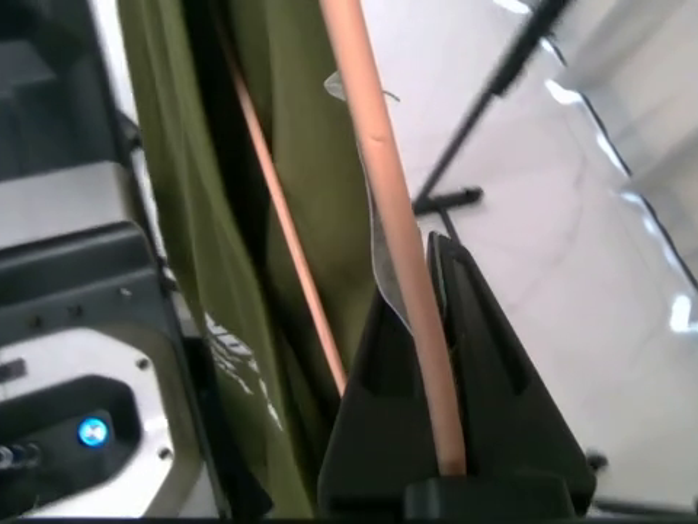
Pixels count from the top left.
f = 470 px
- which of point <463, 64> and point <125, 345> does the camera see from farther away
Format: JSON
- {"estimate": "point <463, 64>"}
- which of point <605, 169> and point <659, 405> does the camera see from farther away
Format: JSON
- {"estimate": "point <605, 169>"}
- Is point <563, 239> more distant from the camera than 60 centimetres? Format: JSON
- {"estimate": true}
- How far from point <659, 405> is point <463, 64>? Use centimetres. Format: JSON
- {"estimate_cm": 111}
- distance from camera to point <656, 408>? Use centimetres. Format: JSON
- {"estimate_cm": 113}
- Camera-to-point <640, 178> range? Use centimetres. Format: JSON
- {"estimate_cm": 129}
